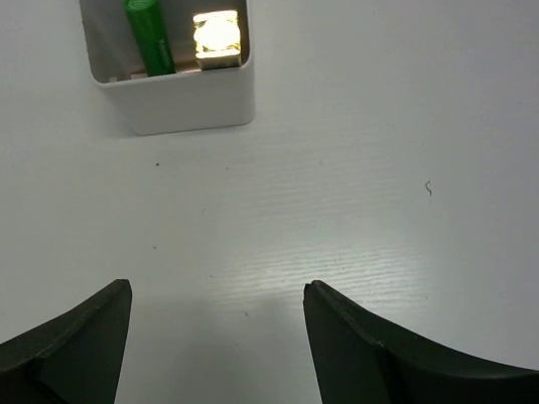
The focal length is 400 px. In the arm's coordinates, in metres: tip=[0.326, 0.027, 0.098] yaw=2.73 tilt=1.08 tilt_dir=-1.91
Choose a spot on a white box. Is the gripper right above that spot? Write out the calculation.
White box: at (181, 101)
Going straight down, the gripper lands at: (243, 302)
Gap right in the picture ≈ -0.032 m
Gap up in the picture ≈ 0.121 m
Picture right, in the arm's axes = (cos(yaw), sin(yaw)) = (cos(2.73), sin(2.73)) = (-0.916, 0.400)
Picture up, in the arm's axes = (-sin(yaw), cos(yaw)) = (-0.400, -0.916)
Move = gap right × picture right + gap up × picture up = -0.032 × (-0.916, 0.400) + 0.121 × (-0.400, -0.916) = (-0.019, -0.124) m
Target = tip + move = (0.326, 0.027) + (-0.019, -0.124) = (0.307, -0.097) m
Distance to move = √((-0.019)² + (-0.124)²) = 0.125 m
Lined up (within 0.02 m)? 0.125 ≥ 0.02, so no
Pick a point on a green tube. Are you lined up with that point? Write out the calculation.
Green tube: at (141, 4)
Going straight down, the gripper lands at: (243, 302)
Gap right in the picture ≈ -0.044 m
Gap up in the picture ≈ 0.153 m
Picture right, in the arm's axes = (cos(yaw), sin(yaw)) = (cos(2.73), sin(2.73)) = (-0.916, 0.400)
Picture up, in the arm's axes = (-sin(yaw), cos(yaw)) = (-0.400, -0.916)
Move = gap right × picture right + gap up × picture up = -0.044 × (-0.916, 0.400) + 0.153 × (-0.400, -0.916) = (-0.021, -0.158) m
Target = tip + move = (0.326, 0.027) + (-0.021, -0.158) = (0.305, -0.131) m
Distance to move = √((-0.021)² + (-0.158)²) = 0.159 m
Lined up (within 0.02 m)? 0.159 ≥ 0.02, so no
